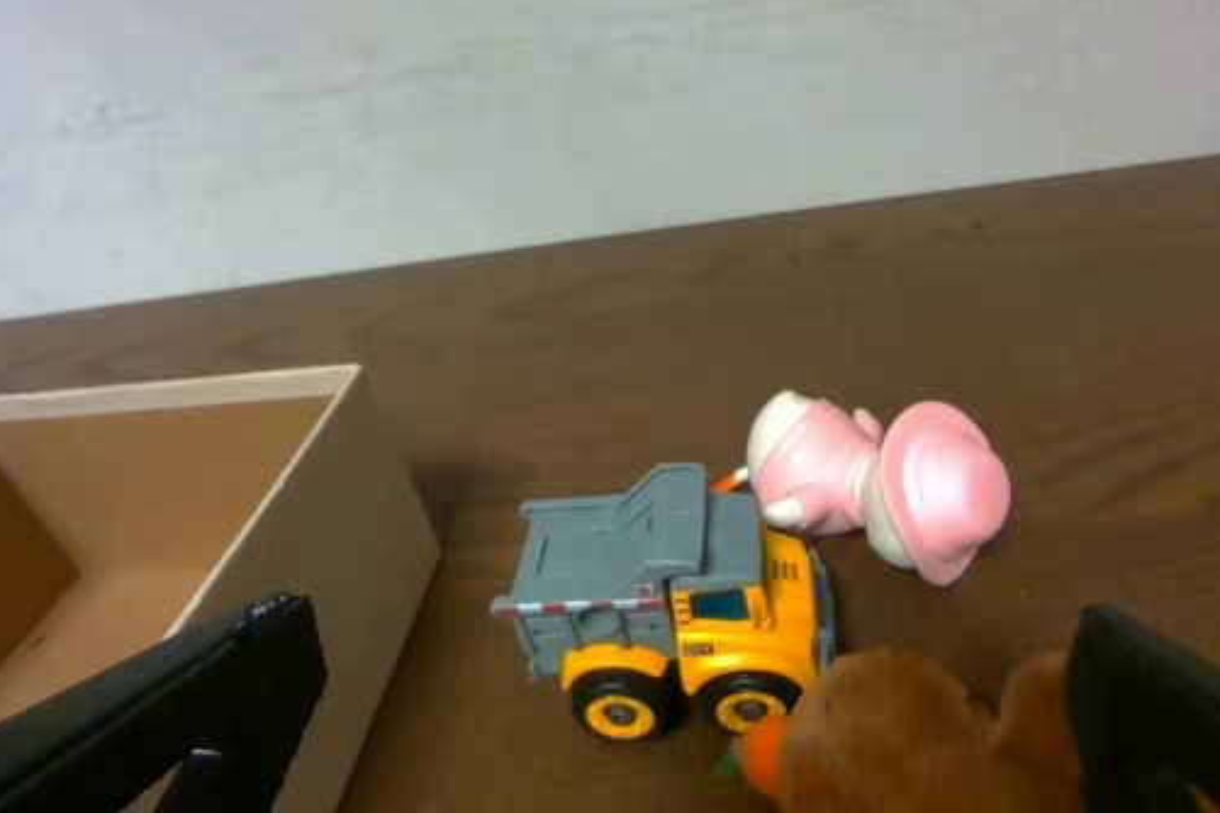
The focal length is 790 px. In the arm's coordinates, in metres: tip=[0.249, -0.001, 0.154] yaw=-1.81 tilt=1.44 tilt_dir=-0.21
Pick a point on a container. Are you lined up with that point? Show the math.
Container: at (361, 548)
Spot straight below the gripper: below the image
Error right in the image: about -0.136 m
Error up in the image: about 0.141 m
Image right, in the arm's axes = (cos(yaw), sin(yaw)) = (cos(-1.81), sin(-1.81)) = (-0.237, -0.972)
Image up, in the arm's axes = (-sin(yaw), cos(yaw)) = (0.972, -0.237)
Move = error right * image right + error up * image up = -0.136 * (-0.237, -0.972) + 0.141 * (0.972, -0.237) = (0.169, 0.099) m
Goal = tip + move = (0.249, -0.001) + (0.169, 0.099) = (0.418, 0.098) m
Length of the move = sqrt(0.169^2 + 0.099^2) = 0.196 m
Lined up (within 0.02 m)? 0.196 >= 0.02, so no
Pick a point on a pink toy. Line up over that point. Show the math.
Pink toy: at (885, 478)
Spot straight below the gripper: below the image
Error right in the image: about 0.050 m
Error up in the image: about 0.154 m
Image right, in the arm's axes = (cos(yaw), sin(yaw)) = (cos(-1.81), sin(-1.81)) = (-0.237, -0.972)
Image up, in the arm's axes = (-sin(yaw), cos(yaw)) = (0.972, -0.237)
Move = error right * image right + error up * image up = 0.050 * (-0.237, -0.972) + 0.154 * (0.972, -0.237) = (0.138, -0.085) m
Goal = tip + move = (0.249, -0.001) + (0.138, -0.085) = (0.387, -0.086) m
Length of the move = sqrt(0.138^2 + (-0.085)^2) = 0.162 m
Lined up to begin with (within 0.02 m)? 0.162 >= 0.02, so no
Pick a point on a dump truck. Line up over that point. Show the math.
Dump truck: at (670, 600)
Spot straight below the gripper: below the image
Error right in the image: about -0.023 m
Error up in the image: about 0.097 m
Image right, in the arm's axes = (cos(yaw), sin(yaw)) = (cos(-1.81), sin(-1.81)) = (-0.237, -0.972)
Image up, in the arm's axes = (-sin(yaw), cos(yaw)) = (0.972, -0.237)
Move = error right * image right + error up * image up = -0.023 * (-0.237, -0.972) + 0.097 * (0.972, -0.237) = (0.100, -0.001) m
Goal = tip + move = (0.249, -0.001) + (0.100, -0.001) = (0.349, -0.002) m
Length of the move = sqrt(0.100^2 + (-0.001)^2) = 0.100 m
Lined up to begin with (within 0.02 m)? 0.100 >= 0.02, so no
